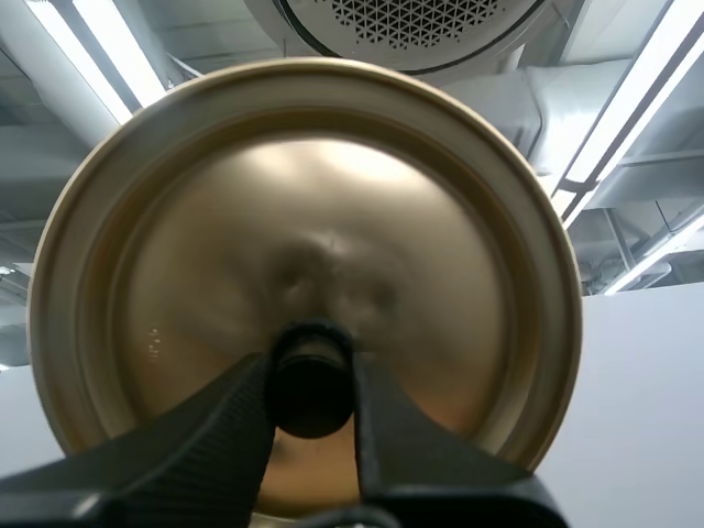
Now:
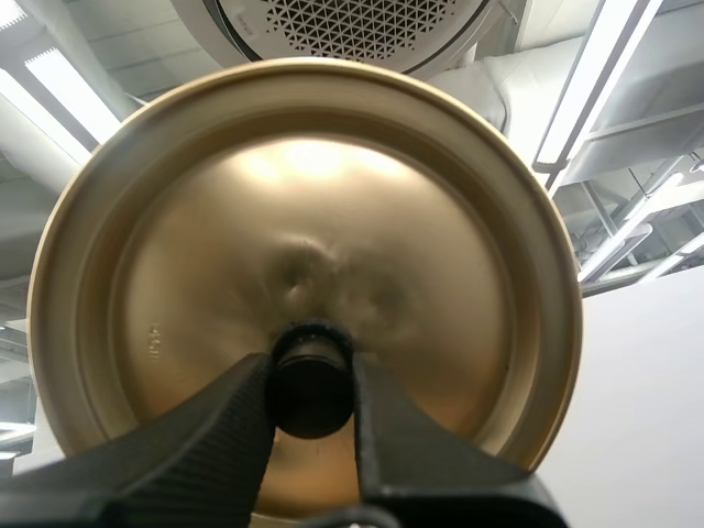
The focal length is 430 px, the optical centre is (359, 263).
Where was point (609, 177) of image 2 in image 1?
[635, 209]
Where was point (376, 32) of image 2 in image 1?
[424, 17]
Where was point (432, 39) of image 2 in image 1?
[479, 33]
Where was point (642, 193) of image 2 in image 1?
[667, 229]
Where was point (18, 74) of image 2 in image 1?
[67, 14]
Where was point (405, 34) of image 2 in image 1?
[453, 24]
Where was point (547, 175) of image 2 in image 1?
[573, 194]
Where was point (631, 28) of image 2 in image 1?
[685, 49]
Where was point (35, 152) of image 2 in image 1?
[70, 96]
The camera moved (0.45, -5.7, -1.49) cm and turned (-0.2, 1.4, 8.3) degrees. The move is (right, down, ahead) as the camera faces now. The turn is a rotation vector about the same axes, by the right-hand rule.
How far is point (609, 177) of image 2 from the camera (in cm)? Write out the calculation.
In image 1: (635, 209)
Lens distortion: small
Without the rotation = (635, 209) rotated by (0.2, -1.4, -8.3) degrees = (610, 170)
Disparity in y = 170 - 177 = -7 px, too small to triangulate
Depth by eye: about 415.4 cm
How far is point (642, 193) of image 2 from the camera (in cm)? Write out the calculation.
In image 1: (667, 229)
Lens distortion: small
Without the rotation = (667, 229) rotated by (0.2, -1.4, -8.3) degrees = (643, 185)
Disparity in y = 185 - 193 = -8 px, too small to triangulate
Depth by eye: about 399.1 cm
